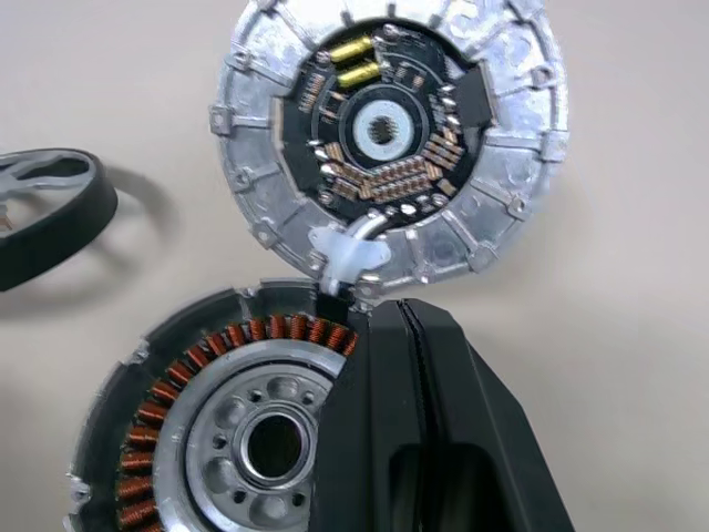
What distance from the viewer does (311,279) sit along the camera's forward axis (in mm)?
131

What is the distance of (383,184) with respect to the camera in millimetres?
123

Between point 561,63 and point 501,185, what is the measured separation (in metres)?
0.03

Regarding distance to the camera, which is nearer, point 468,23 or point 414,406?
point 414,406

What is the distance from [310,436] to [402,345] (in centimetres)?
5.3

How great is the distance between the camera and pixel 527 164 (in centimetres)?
11.2

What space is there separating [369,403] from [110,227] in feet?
0.51

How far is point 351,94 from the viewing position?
11.7 cm

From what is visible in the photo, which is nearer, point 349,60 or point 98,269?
point 349,60

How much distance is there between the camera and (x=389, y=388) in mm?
63

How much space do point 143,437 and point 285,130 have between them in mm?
88

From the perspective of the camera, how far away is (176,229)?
176 millimetres

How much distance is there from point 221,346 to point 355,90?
8.0 cm

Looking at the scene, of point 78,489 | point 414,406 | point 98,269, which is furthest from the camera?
point 98,269

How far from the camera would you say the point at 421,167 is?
0.392ft

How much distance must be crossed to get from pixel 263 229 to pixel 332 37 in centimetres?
5.5

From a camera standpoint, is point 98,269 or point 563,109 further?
point 98,269

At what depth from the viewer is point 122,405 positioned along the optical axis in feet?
0.37

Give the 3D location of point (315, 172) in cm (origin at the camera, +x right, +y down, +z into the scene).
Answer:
(-1.0, -2.6, 12.4)

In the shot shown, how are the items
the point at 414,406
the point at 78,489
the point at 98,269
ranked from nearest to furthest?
1. the point at 414,406
2. the point at 78,489
3. the point at 98,269

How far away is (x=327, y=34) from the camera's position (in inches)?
4.37

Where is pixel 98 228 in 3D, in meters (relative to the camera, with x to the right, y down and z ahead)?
(-0.084, -0.012, 0.146)

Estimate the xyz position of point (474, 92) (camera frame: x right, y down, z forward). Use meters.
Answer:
(0.032, -0.044, 0.111)
